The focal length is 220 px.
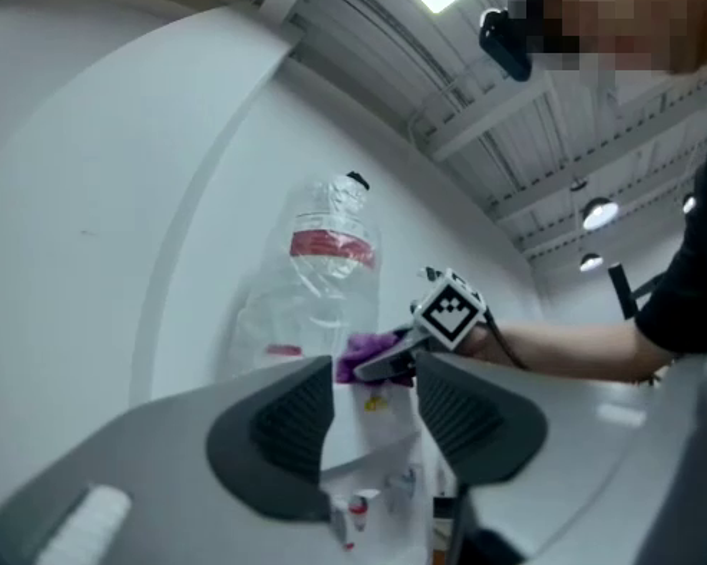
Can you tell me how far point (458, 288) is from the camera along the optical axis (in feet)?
0.784

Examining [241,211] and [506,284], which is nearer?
[241,211]

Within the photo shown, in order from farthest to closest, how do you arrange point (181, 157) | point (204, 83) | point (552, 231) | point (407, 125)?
point (552, 231) > point (407, 125) > point (204, 83) > point (181, 157)

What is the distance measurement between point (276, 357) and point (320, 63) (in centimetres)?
205.9

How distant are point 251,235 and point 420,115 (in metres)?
2.025

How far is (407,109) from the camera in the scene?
1635 mm

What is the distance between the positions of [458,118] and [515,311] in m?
2.455

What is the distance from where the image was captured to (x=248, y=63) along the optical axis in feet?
1.937

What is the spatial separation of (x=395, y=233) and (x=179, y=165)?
3.629 feet

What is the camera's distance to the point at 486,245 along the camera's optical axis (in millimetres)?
2396

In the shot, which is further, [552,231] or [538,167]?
[552,231]

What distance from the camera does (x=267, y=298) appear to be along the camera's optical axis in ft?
1.246

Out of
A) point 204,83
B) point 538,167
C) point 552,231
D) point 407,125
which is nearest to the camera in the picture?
point 204,83

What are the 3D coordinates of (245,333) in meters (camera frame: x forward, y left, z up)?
(0.381, 0.198, -0.098)

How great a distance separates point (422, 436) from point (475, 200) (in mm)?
3199

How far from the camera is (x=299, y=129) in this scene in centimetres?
100.6

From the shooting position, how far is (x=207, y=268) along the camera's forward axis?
1.943ft

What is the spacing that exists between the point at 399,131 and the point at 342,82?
2.202 ft

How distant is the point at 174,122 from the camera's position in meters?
0.382

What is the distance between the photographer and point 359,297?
1.321 ft

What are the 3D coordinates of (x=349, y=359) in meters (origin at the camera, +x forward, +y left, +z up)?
(0.297, 0.006, -0.107)

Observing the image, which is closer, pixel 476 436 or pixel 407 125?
pixel 476 436

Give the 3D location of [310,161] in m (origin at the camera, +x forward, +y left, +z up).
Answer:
(0.994, 0.226, 0.617)
